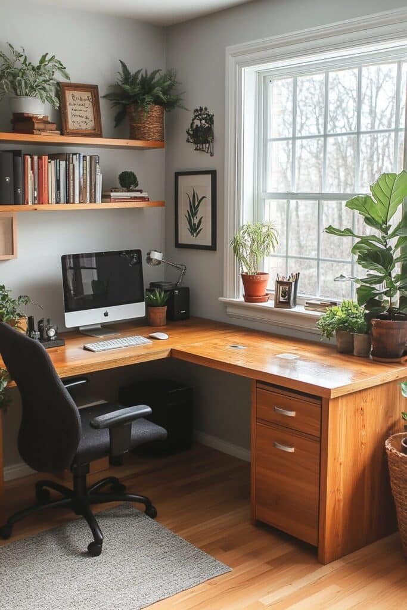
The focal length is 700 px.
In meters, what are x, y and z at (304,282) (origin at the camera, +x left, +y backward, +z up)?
(-0.54, -3.81, 0.12)

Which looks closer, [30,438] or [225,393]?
[30,438]

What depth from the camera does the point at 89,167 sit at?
3750 millimetres

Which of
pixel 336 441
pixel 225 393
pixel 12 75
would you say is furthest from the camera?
pixel 225 393

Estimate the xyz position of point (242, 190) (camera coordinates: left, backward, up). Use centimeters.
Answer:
(-22, -391, 64)

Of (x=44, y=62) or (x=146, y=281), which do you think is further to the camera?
(x=146, y=281)

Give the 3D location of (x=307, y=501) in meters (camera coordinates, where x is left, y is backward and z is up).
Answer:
(-0.43, -2.93, -0.82)

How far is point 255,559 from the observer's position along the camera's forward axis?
2.94 m

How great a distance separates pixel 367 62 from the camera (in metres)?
3.36

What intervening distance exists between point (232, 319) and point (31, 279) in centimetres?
115

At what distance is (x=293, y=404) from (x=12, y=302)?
1435 millimetres

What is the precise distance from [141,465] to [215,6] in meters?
2.54

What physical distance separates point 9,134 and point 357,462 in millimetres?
2220

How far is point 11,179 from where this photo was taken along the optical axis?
3436 millimetres

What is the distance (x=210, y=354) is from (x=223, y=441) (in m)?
1.05

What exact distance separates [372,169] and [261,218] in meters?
0.76

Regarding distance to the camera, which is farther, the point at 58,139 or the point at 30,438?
the point at 58,139

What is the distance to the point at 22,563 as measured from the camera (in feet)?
9.50

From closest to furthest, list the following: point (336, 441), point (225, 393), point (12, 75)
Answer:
1. point (336, 441)
2. point (12, 75)
3. point (225, 393)

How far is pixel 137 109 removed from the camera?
13.0 ft

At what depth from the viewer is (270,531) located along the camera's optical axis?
10.4 feet

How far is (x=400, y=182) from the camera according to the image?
2.99m

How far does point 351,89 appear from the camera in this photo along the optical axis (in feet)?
11.3
